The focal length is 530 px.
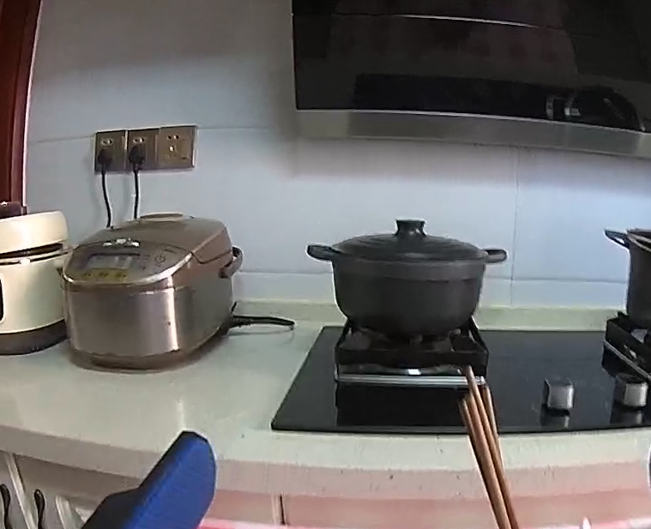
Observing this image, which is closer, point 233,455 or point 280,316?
point 233,455

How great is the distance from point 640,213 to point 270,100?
825mm

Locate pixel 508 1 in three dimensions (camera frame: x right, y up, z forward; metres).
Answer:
(0.284, 0.445, 0.769)

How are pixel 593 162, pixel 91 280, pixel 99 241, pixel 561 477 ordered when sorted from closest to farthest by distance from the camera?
pixel 561 477 < pixel 91 280 < pixel 99 241 < pixel 593 162

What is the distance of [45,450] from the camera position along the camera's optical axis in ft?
1.84

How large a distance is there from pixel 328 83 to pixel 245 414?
58.2cm

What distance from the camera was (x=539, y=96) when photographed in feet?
2.84

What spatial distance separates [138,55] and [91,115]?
0.18 m

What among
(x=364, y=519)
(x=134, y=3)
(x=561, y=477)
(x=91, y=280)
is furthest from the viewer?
(x=134, y=3)

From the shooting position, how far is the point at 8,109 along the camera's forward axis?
1105 mm

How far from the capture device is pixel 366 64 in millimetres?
878

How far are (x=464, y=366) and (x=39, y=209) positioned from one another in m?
1.07

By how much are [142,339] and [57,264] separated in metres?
0.27

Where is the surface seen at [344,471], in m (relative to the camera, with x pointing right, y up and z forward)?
(0.013, -0.207, 0.503)

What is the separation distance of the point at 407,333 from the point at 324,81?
471 millimetres

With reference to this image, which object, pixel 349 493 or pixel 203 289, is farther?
pixel 203 289

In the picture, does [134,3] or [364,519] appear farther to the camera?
[134,3]

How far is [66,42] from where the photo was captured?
1117 mm

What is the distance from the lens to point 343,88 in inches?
35.86

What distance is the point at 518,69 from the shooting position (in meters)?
0.84

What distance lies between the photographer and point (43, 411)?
2.031 feet

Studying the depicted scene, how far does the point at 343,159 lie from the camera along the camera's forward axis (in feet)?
3.50

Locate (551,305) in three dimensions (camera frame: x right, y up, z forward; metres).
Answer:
(0.475, -0.086, 1.044)
